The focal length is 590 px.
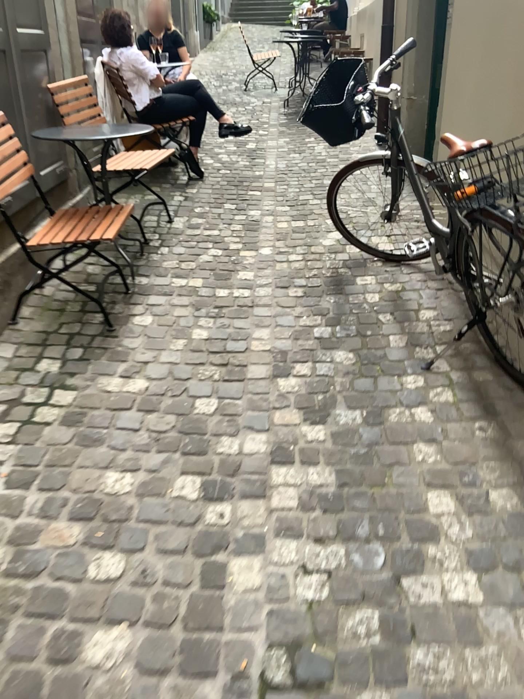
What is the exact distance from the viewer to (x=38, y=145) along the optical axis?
129 inches

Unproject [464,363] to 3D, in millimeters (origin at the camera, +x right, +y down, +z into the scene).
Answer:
(841, 88, 2422)

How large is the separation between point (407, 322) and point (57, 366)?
157 cm

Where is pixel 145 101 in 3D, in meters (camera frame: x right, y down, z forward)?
(-0.86, -1.79, 4.35)

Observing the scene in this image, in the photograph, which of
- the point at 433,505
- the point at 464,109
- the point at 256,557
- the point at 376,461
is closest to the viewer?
the point at 256,557

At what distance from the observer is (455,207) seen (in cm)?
215

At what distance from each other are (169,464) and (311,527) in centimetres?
54

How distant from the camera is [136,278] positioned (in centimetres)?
318

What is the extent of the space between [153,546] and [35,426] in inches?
28.4

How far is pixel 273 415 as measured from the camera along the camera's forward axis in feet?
7.28

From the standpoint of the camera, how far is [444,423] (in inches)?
83.8

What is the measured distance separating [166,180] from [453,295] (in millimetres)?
2650

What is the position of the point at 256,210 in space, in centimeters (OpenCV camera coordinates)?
(-3, -93, 413)

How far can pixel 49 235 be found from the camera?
2.61m

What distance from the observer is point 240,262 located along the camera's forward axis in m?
3.40

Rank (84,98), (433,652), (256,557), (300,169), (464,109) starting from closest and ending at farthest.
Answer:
1. (433,652)
2. (256,557)
3. (464,109)
4. (84,98)
5. (300,169)

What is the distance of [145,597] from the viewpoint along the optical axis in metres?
1.56

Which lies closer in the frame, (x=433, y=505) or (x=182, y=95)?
(x=433, y=505)

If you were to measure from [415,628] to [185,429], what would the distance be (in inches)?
40.6

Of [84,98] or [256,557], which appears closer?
[256,557]

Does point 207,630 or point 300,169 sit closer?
point 207,630

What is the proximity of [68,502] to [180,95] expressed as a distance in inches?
144

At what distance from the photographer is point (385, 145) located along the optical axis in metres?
2.72
